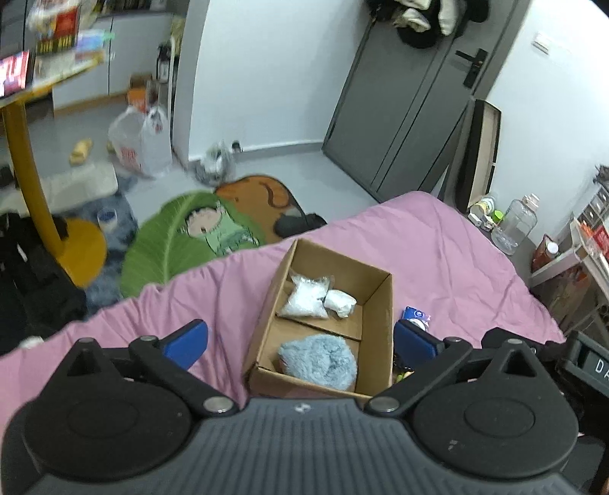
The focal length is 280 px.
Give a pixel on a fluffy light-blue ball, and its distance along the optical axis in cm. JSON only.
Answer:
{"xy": [319, 361], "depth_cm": 30.3}

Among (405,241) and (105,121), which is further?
(105,121)

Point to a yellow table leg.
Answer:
(31, 171)

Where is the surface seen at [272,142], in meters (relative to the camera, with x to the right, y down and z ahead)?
(-0.160, -0.615, 1.459)

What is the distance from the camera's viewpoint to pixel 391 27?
41.44 inches

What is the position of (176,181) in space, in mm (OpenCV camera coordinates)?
(-577, -340, 1188)

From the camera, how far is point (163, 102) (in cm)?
120.3

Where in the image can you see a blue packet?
[415,315]

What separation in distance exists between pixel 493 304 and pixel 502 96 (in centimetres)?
91.6

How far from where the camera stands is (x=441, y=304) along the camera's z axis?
1.621 feet

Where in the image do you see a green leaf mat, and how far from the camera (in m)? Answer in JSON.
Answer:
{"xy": [171, 244], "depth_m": 0.957}

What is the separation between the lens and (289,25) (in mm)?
942

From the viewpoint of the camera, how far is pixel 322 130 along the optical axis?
1.618 m

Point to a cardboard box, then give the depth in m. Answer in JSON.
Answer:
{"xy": [377, 305], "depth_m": 0.401}

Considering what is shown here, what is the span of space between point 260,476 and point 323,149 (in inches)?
72.83

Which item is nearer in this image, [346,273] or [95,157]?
[346,273]

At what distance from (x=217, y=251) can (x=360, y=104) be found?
1117 mm

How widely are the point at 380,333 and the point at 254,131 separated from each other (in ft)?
4.147

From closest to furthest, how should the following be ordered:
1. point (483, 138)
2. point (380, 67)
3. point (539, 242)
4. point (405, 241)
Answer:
1. point (405, 241)
2. point (483, 138)
3. point (539, 242)
4. point (380, 67)

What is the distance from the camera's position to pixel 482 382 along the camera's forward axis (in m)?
0.061

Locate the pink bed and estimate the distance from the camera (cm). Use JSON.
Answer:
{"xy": [457, 244], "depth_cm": 63.7}

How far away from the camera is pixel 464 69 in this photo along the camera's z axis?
0.896m

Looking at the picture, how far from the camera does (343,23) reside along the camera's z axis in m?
1.055
